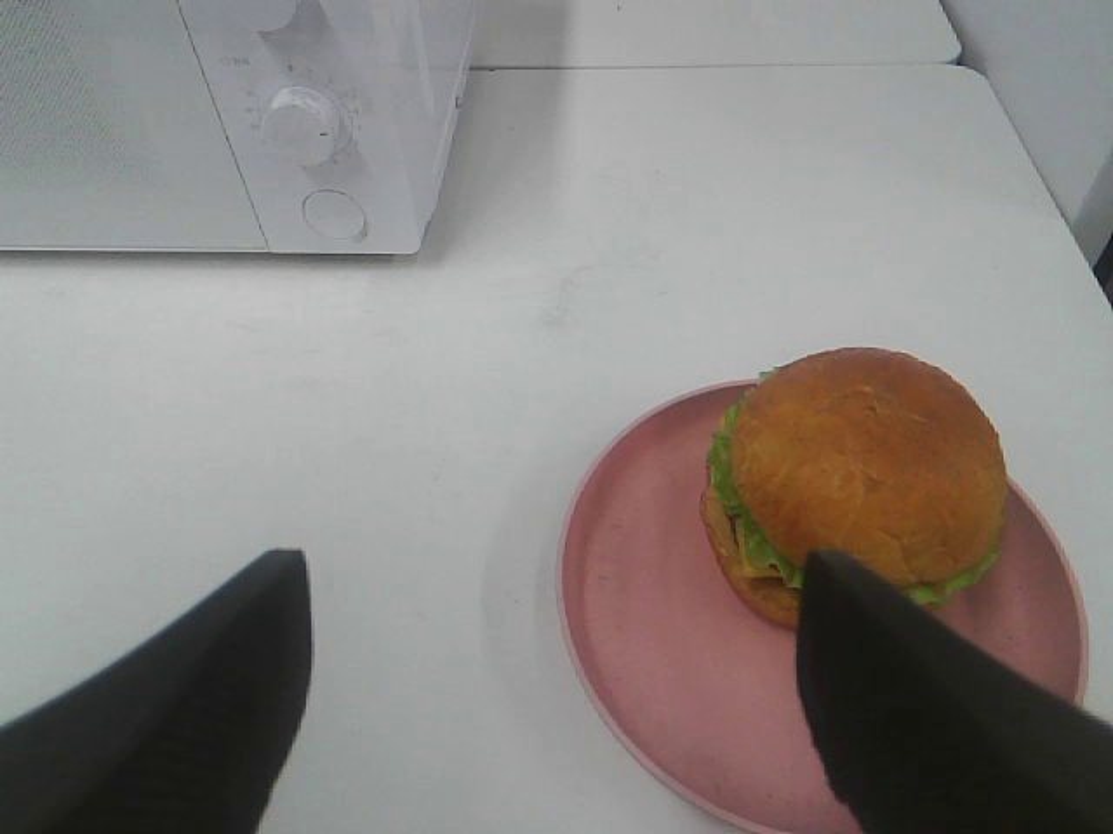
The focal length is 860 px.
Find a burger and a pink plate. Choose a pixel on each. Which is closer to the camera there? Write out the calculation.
Burger: at (861, 478), depth ≈ 30.4 cm
Pink plate: at (644, 593), depth ≈ 37.6 cm
Compare the depths: 30.4 < 37.6
Answer: burger
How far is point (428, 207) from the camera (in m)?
0.54
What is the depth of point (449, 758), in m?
0.34
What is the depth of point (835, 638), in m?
0.11
